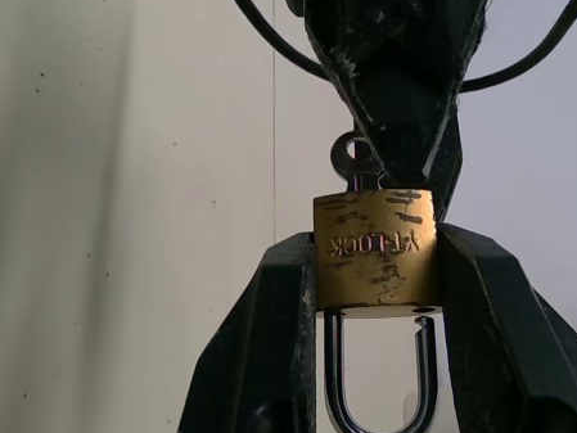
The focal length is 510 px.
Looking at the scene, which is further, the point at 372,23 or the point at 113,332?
the point at 113,332

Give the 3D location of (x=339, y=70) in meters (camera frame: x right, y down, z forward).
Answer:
(0.009, -0.027, 0.091)

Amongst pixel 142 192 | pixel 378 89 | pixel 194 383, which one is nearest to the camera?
pixel 194 383

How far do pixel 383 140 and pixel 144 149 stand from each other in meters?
0.16

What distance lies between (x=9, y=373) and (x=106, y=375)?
37 mm

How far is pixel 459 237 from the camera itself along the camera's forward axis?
0.09m

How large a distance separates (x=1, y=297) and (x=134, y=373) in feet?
0.20

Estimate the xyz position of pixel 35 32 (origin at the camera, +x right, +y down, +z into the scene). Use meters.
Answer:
(-0.093, -0.068, 0.189)

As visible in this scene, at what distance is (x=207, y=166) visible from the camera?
11.00 inches

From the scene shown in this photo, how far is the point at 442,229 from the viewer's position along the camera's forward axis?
0.307 feet

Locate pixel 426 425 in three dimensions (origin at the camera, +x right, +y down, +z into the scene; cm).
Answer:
(2.5, 3.8, 9.3)

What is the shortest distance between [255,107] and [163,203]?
131 millimetres

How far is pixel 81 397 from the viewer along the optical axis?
0.585 ft

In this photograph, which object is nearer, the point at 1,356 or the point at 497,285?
the point at 497,285

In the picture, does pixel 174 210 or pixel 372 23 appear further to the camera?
pixel 174 210

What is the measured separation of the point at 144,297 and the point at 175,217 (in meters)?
0.04

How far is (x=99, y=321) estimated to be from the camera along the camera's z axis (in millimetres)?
193

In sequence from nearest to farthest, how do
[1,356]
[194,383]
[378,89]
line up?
[194,383] → [378,89] → [1,356]

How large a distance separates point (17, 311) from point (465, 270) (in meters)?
0.14

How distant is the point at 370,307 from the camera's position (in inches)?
3.59

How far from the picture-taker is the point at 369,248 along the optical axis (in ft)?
0.30

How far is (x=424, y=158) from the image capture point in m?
0.10

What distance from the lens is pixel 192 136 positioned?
27.2 cm
